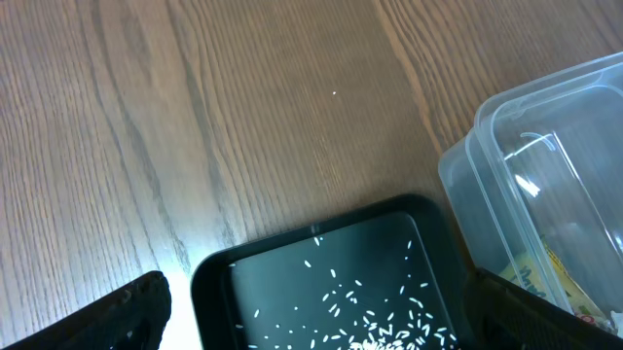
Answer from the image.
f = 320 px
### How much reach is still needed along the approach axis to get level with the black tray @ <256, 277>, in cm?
12.4 cm

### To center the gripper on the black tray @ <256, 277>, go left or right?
left

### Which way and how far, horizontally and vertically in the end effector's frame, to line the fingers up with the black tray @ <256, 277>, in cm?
4.6 cm to the left and 11.5 cm down

